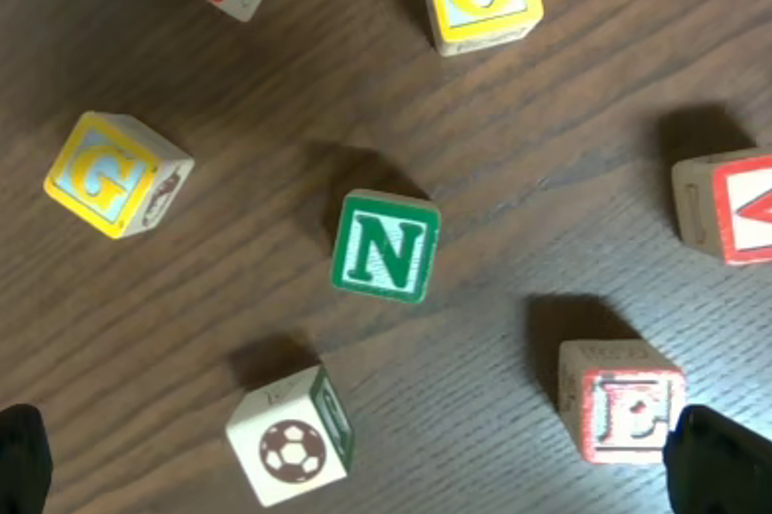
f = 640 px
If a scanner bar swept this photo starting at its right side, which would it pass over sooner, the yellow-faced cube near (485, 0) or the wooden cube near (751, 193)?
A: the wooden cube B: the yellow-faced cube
A
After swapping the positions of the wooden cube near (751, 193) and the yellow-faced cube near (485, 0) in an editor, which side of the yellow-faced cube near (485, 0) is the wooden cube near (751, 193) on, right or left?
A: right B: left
B
